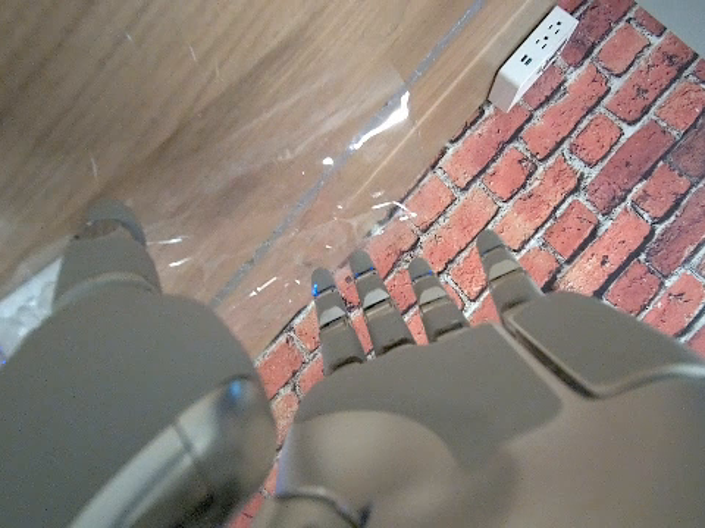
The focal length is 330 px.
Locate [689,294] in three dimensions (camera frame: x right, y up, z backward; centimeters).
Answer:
(55.5, -4.6, -51.8)

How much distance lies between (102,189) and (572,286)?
62.4 cm

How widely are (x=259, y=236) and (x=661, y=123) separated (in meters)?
0.703

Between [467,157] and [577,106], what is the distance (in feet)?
0.693

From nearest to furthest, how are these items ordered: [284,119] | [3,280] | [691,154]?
[3,280], [284,119], [691,154]

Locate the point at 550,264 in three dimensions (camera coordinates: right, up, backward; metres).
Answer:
(0.339, -0.002, -0.549)

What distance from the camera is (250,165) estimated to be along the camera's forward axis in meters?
0.233

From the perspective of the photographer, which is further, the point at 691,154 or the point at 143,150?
the point at 691,154

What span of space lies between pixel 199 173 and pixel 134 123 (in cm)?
5.0

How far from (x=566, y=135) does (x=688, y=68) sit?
236mm

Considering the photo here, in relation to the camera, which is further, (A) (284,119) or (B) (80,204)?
(A) (284,119)

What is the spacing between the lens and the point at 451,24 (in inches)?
12.48

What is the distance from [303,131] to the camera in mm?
257

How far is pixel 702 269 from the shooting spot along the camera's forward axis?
1.708 ft

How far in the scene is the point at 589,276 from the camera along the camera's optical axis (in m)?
0.539

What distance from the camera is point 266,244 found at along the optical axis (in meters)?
0.321

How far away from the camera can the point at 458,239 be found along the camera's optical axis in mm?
574

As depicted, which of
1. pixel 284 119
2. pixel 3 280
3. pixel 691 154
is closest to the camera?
pixel 3 280

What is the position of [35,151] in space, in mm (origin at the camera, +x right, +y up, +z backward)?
(-127, 41, -136)

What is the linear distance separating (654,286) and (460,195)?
13.61 inches

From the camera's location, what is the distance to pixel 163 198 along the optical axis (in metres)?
0.199

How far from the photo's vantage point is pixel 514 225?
0.565 meters

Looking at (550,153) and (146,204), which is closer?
(146,204)
